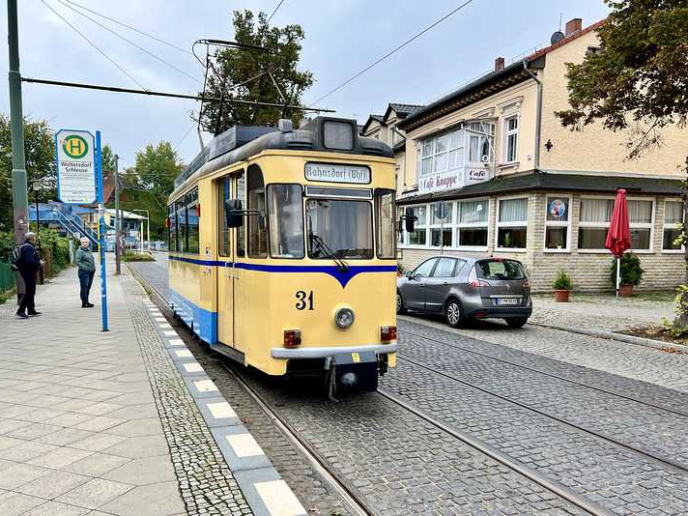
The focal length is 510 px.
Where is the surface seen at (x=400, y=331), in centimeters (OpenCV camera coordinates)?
(118, 155, 1074)

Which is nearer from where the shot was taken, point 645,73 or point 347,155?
point 347,155

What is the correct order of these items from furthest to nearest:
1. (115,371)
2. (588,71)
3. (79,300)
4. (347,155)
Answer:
1. (79,300)
2. (588,71)
3. (115,371)
4. (347,155)

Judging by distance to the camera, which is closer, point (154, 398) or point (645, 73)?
point (154, 398)

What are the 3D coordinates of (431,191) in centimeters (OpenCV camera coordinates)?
(436, -331, 2564)

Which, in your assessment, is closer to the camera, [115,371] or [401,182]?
[115,371]

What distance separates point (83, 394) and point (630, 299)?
17.1 meters

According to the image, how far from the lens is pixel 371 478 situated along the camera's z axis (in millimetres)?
3895

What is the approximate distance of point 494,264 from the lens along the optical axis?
11.5 meters

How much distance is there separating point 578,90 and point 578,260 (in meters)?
9.01

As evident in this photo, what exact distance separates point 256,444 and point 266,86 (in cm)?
2864

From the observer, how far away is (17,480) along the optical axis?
3.60 m

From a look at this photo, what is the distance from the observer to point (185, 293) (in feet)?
31.8

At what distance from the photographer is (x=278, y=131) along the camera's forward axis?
555 cm

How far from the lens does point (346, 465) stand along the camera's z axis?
4.13m

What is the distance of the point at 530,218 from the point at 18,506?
697 inches

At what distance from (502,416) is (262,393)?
8.86ft

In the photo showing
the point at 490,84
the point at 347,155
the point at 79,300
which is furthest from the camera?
the point at 490,84

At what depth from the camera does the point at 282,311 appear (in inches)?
209

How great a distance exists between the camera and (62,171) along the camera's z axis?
9.65 metres

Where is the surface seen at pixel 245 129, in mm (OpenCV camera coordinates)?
(-1374, -1792, 7142)

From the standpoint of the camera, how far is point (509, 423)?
519 cm

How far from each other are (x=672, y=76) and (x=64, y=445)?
11.0 m
